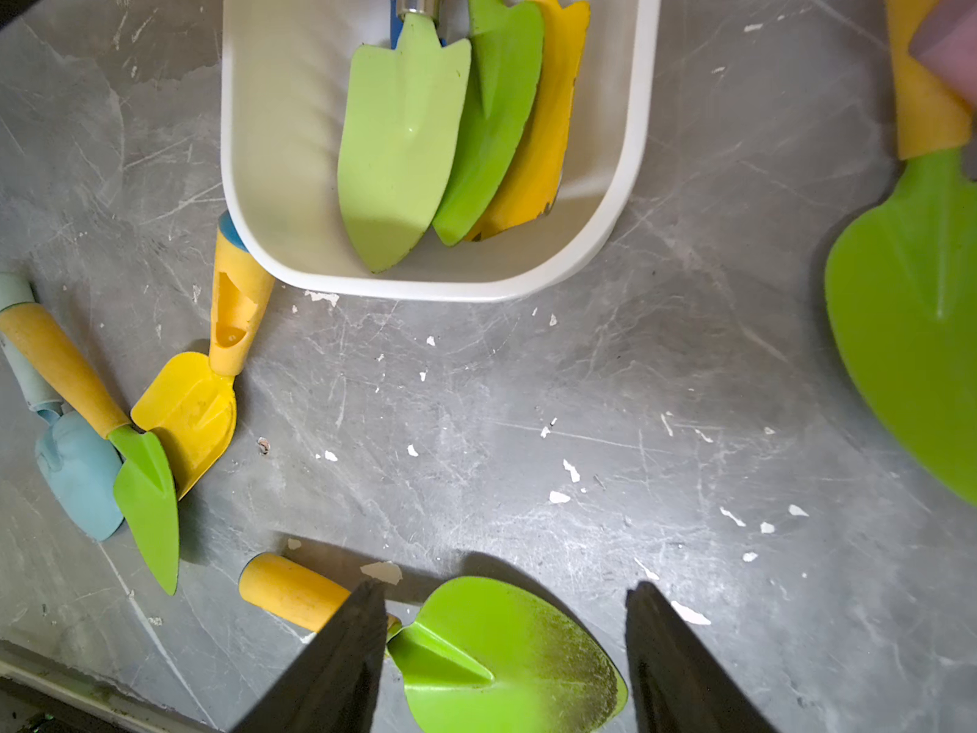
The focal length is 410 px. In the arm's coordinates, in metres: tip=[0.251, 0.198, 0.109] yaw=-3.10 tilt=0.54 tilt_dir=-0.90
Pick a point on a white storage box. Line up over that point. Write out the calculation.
White storage box: at (288, 44)
Where the gripper would land: (569, 477)
Offset right in the image ≈ -0.117 m
Offset up in the image ≈ 0.181 m
Image right, in the arm's axes = (cos(yaw), sin(yaw)) = (cos(-3.10), sin(-3.10)) = (-0.999, -0.042)
Image up, in the arm's axes = (-sin(yaw), cos(yaw)) = (0.042, -0.999)
Move = offset right * image right + offset up * image up = -0.117 * (-0.999, -0.042) + 0.181 * (0.042, -0.999) = (0.124, -0.176) m
Goal = tip + move = (0.251, 0.198) + (0.124, -0.176) = (0.375, 0.022) m
Distance to move = sqrt(0.124^2 + (-0.176)^2) = 0.215 m
Lined up already (within 0.02 m)? 0.215 >= 0.02, so no
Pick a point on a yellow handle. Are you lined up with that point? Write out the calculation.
Yellow handle: at (24, 322)
Where the gripper would land: (569, 477)
Offset right in the image ≈ -0.360 m
Offset up in the image ≈ 0.072 m
Image right, in the arm's axes = (cos(yaw), sin(yaw)) = (cos(-3.10), sin(-3.10)) = (-0.999, -0.042)
Image up, in the arm's axes = (-sin(yaw), cos(yaw)) = (0.042, -0.999)
Move = offset right * image right + offset up * image up = -0.360 * (-0.999, -0.042) + 0.072 * (0.042, -0.999) = (0.363, -0.057) m
Goal = tip + move = (0.251, 0.198) + (0.363, -0.057) = (0.614, 0.141) m
Distance to move = sqrt(0.363^2 + (-0.057)^2) = 0.367 m
Lined up (within 0.02 m)? 0.367 >= 0.02, so no
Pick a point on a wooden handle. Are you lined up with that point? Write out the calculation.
Wooden handle: at (243, 283)
Where the gripper would land: (569, 477)
Offset right in the image ≈ -0.138 m
Offset up in the image ≈ 0.083 m
Image right, in the arm's axes = (cos(yaw), sin(yaw)) = (cos(-3.10), sin(-3.10)) = (-0.999, -0.042)
Image up, in the arm's axes = (-sin(yaw), cos(yaw)) = (0.042, -0.999)
Move = offset right * image right + offset up * image up = -0.138 * (-0.999, -0.042) + 0.083 * (0.042, -0.999) = (0.141, -0.077) m
Goal = tip + move = (0.251, 0.198) + (0.141, -0.077) = (0.392, 0.121) m
Distance to move = sqrt(0.141^2 + (-0.077)^2) = 0.161 m
Lined up (within 0.02 m)? 0.161 >= 0.02, so no
